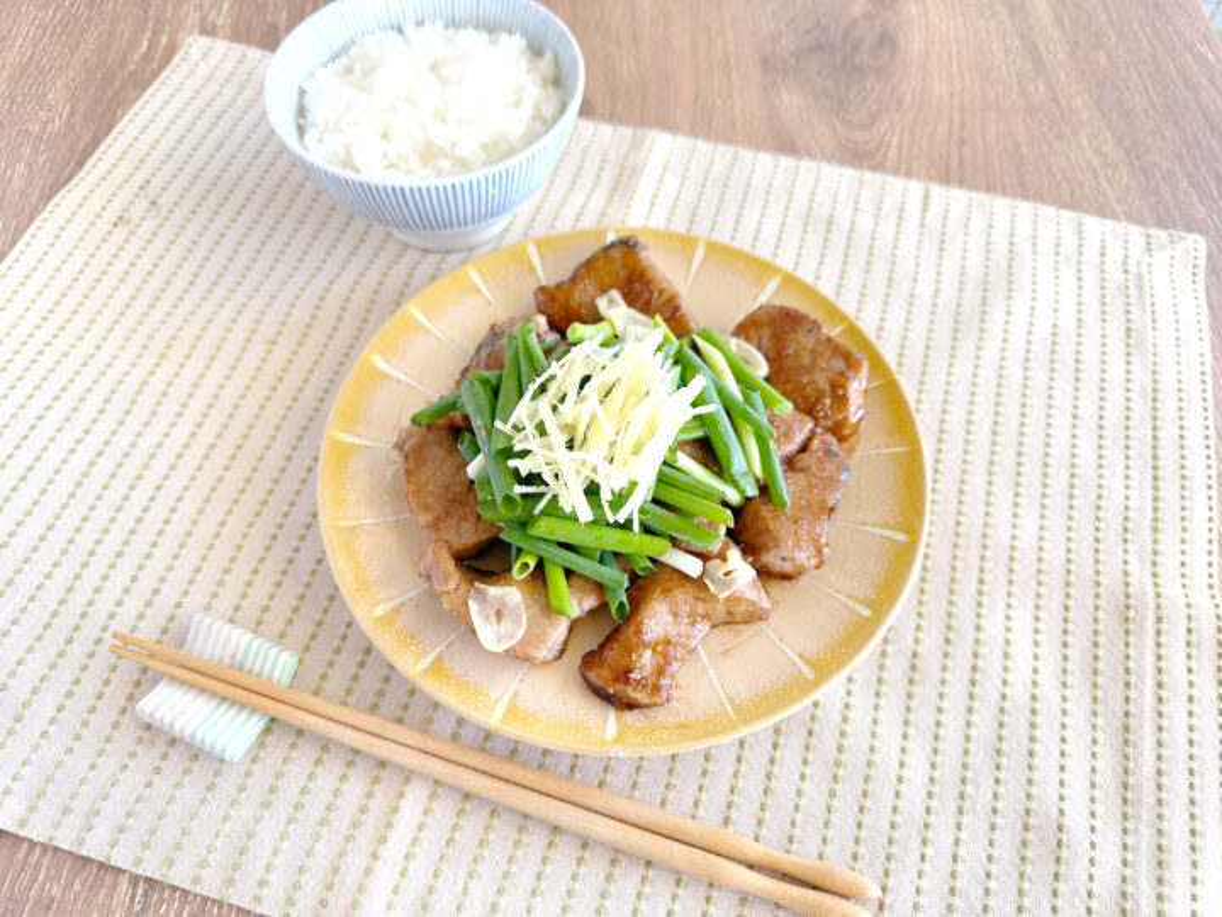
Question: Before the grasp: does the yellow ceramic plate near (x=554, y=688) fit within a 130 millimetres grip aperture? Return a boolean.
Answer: False

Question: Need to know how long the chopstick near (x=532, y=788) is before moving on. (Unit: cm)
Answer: 23.6 centimetres or so.

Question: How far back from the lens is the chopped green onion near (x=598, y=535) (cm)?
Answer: Estimated at 35.4 centimetres.

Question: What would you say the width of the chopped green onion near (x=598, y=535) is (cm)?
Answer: I'd say 0.7 centimetres.

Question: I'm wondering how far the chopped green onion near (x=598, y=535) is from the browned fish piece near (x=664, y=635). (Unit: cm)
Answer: About 3.6 centimetres, straight-line.

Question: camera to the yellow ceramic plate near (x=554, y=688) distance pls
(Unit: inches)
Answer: Estimated at 13.7 inches.

